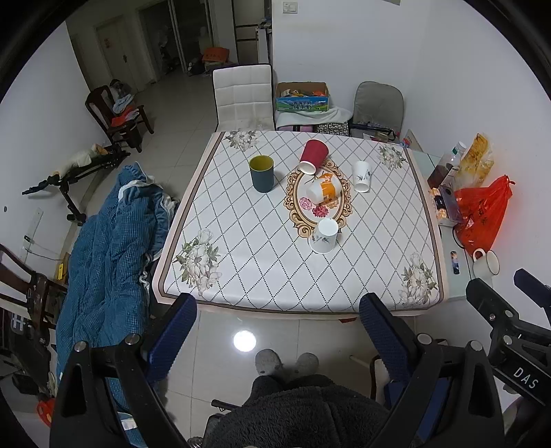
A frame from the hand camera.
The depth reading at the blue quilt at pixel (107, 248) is 0.913 meters.
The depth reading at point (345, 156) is 0.754 meters.
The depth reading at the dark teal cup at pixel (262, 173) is 0.586 meters.
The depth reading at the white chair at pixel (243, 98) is 1.226 meters.
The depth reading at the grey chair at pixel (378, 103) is 1.186 meters.
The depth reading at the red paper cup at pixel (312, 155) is 0.661 meters.
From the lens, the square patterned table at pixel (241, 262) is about 0.560 meters away.
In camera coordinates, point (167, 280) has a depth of 0.532 meters.
